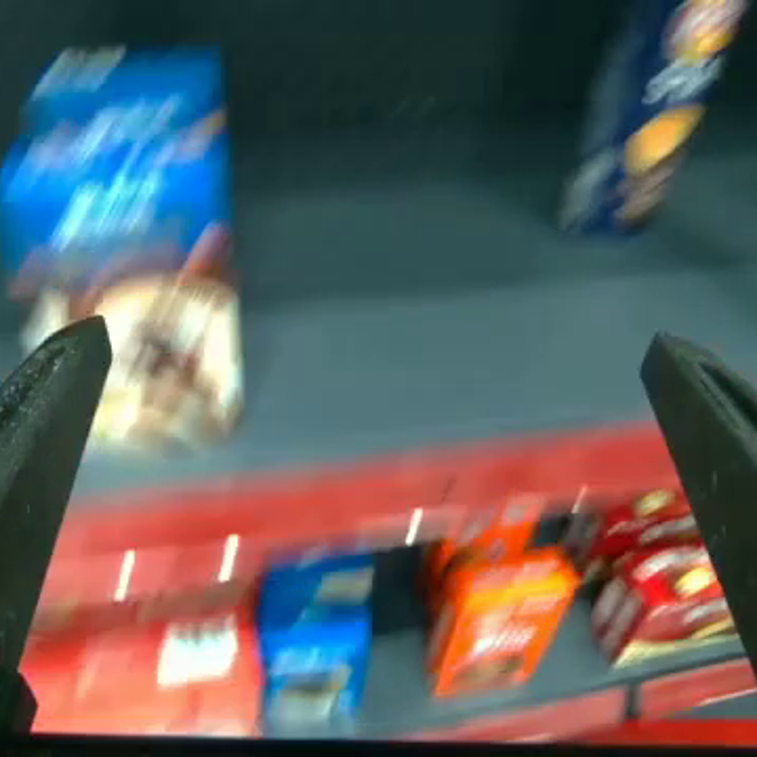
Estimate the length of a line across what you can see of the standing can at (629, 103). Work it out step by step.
Real size ≈ 7.3 cm
Edges: (594, 88), (693, 130)
Apparent size = sqrt((693 - 594)^2 + (130 - 88)^2) = 108 px
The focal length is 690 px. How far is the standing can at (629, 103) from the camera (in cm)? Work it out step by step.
Depth = focal length * real size / apparent size = 690 * 7.3 / 108 = 46.6 cm
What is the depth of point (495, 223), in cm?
51.8
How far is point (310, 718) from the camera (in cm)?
63.5
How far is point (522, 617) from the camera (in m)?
0.60
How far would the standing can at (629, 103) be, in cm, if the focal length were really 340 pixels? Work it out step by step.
Depth = focal length * real size / apparent size = 340 * 7.3 / 108 = 23.0 cm
